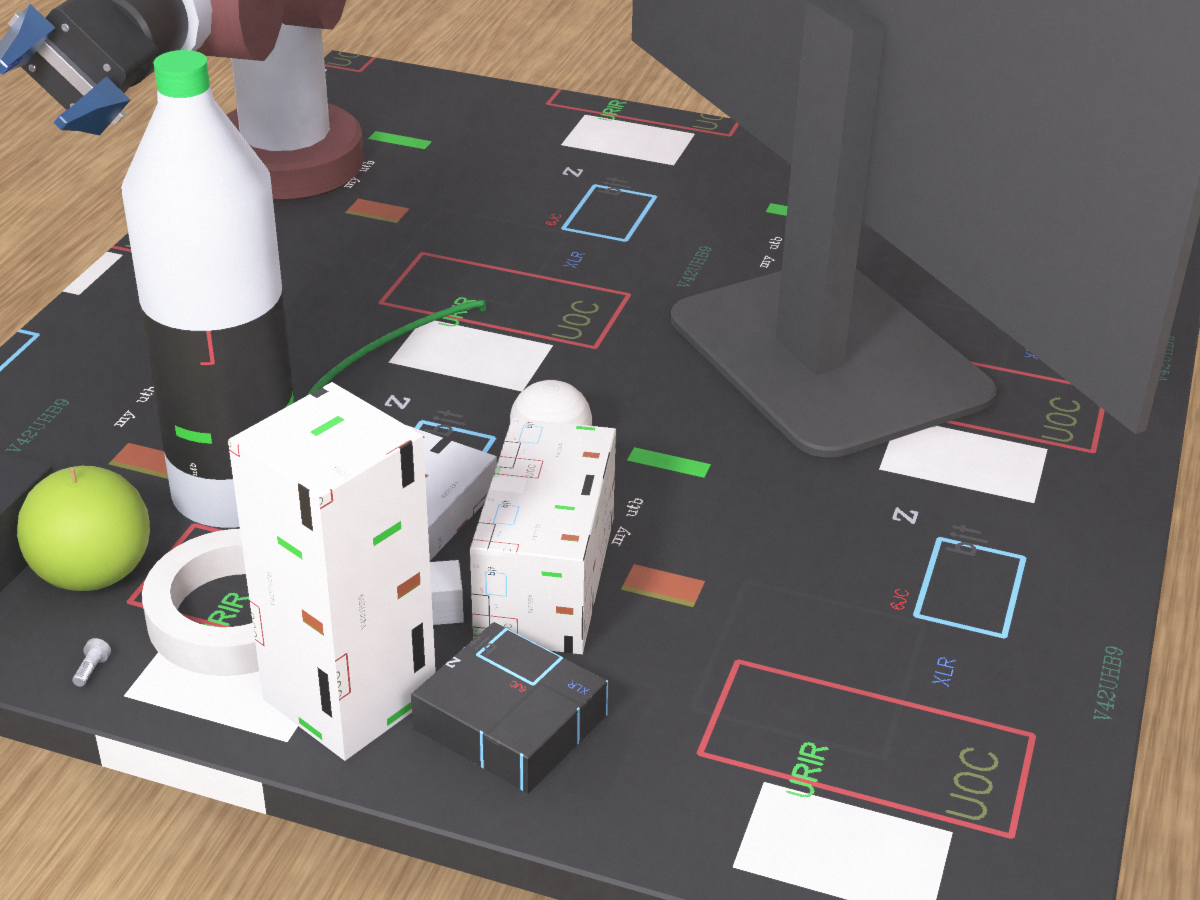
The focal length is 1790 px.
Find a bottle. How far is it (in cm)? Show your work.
Location: (205, 285)
Edge pixels: (139, 299), (280, 277)
Apparent size = √((280 - 139)² + (299 - 277)²) = 143 px
True size ≈ 8.6 cm
Depth = focal length · true size / apparent size = 1790 · 8.6 / 143 = 107.7 cm
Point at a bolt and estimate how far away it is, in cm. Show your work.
Location: (93, 657)
Edge pixels: (79, 685), (102, 640)
Apparent size = √((102 - 79)² + (685 - 640)²) = 51 px
True size ≈ 3.1 cm
Depth = focal length · true size / apparent size = 1790 · 3.1 / 51 = 108.8 cm
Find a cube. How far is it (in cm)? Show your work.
Location: (446, 592)
Edge pixels: (445, 561), (448, 623)
Apparent size = √((448 - 445)² + (623 - 561)²) = 62 px
True size ≈ 3.8 cm
Depth = focal length · true size / apparent size = 1790 · 3.8 / 62 = 109.7 cm
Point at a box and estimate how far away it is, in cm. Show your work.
Location: (510, 706)
Edge pixels: (442, 666), (578, 743)
Apparent size = √((578 - 442)² + (743 - 666)²) = 156 px
True size ≈ 9.0 cm
Depth = focal length · true size / apparent size = 1790 · 9.0 / 156 = 103.3 cm
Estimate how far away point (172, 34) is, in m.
1.18
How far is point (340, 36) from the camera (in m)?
3.49
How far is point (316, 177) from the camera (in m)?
1.52
